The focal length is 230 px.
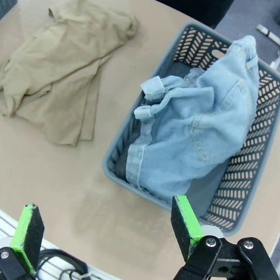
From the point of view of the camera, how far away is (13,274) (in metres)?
0.070

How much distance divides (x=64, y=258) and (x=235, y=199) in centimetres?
42.0

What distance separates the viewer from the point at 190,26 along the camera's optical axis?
1.208ft

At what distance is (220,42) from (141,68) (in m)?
0.174

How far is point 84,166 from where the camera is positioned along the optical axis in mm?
425

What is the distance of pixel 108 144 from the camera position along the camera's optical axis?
17.24 inches

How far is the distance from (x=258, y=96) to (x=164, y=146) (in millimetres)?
249

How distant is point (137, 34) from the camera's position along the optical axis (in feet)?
1.610

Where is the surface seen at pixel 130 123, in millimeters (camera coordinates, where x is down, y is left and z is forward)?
(-24, 15, 342)

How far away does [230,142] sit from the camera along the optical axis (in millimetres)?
341

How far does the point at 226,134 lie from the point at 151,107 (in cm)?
11.6

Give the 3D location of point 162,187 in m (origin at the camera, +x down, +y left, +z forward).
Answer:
(0.075, -0.036, 0.364)

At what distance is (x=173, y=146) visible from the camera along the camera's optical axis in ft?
1.134

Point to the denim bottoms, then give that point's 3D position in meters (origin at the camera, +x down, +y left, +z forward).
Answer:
(202, 130), at (-0.015, -0.089, 0.325)

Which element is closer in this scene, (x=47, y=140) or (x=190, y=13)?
(x=47, y=140)

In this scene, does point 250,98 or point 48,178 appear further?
point 48,178

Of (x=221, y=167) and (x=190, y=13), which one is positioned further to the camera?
(x=190, y=13)

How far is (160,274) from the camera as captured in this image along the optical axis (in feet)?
1.312
